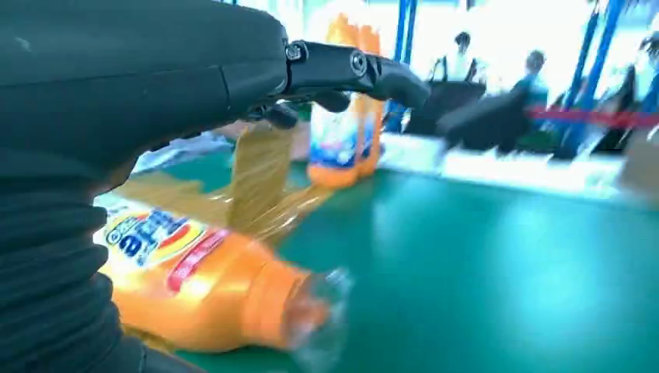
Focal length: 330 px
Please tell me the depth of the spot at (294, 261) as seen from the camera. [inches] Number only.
13.2
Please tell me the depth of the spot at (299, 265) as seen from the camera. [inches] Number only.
13.0
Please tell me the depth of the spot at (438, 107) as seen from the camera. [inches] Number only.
81.4
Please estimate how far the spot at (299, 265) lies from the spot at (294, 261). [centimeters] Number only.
0.9
